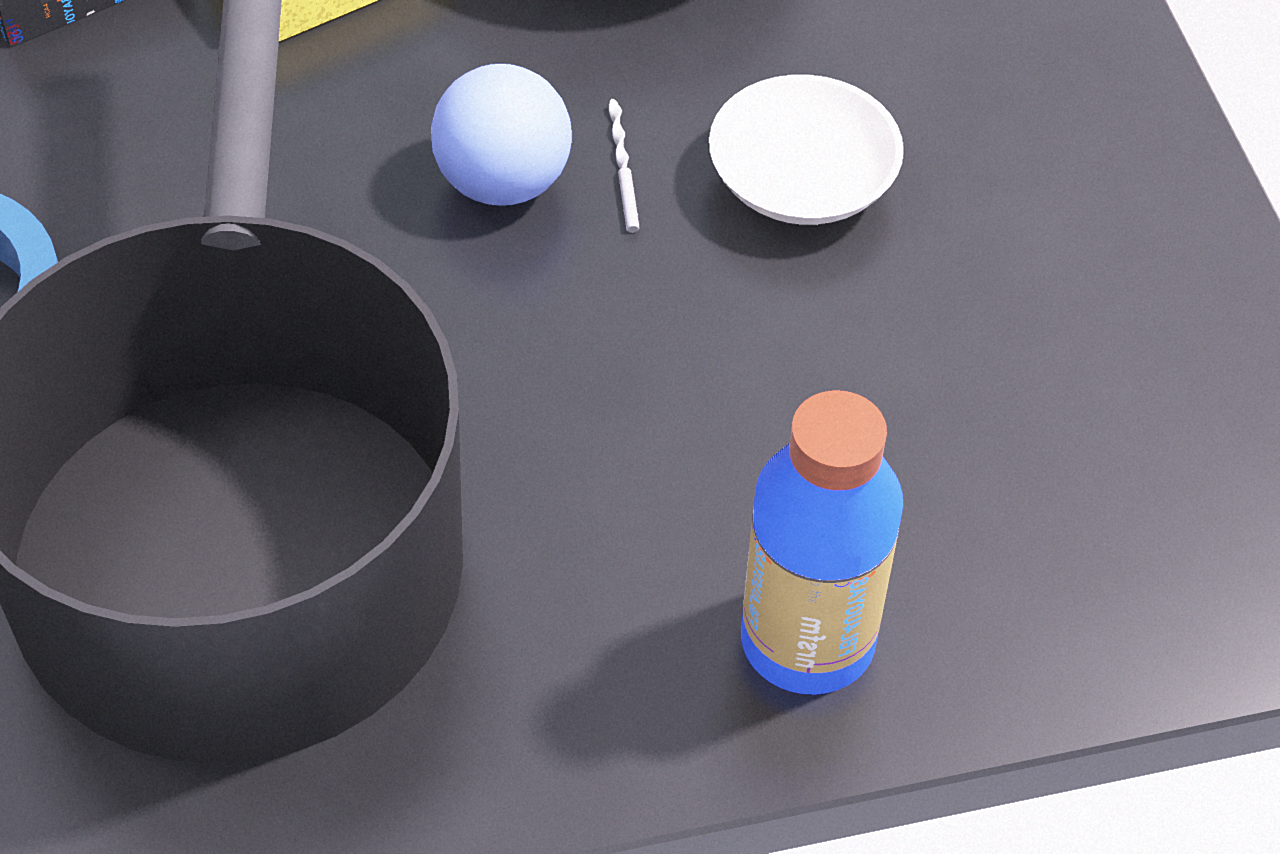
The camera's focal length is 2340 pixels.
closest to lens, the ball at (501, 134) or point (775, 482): point (775, 482)
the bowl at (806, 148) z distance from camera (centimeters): 98
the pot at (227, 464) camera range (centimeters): 88
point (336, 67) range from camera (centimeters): 101
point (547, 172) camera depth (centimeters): 93
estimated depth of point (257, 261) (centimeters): 84
